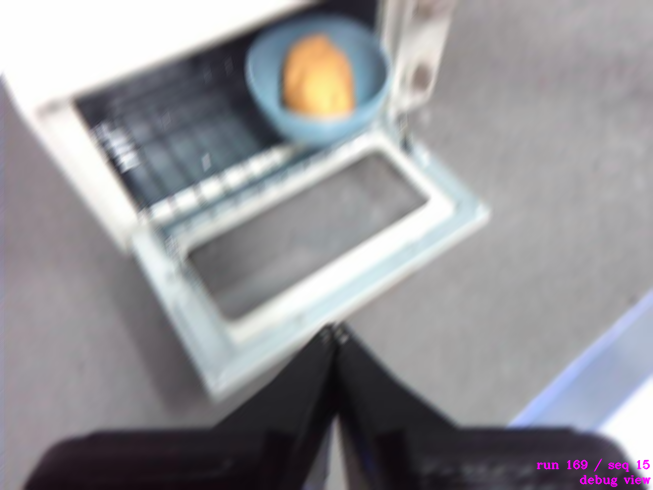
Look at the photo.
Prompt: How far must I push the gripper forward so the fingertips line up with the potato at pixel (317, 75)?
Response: ~32.1 cm

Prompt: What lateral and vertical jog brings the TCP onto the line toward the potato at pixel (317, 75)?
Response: Left 1.5 cm / up 6.9 cm

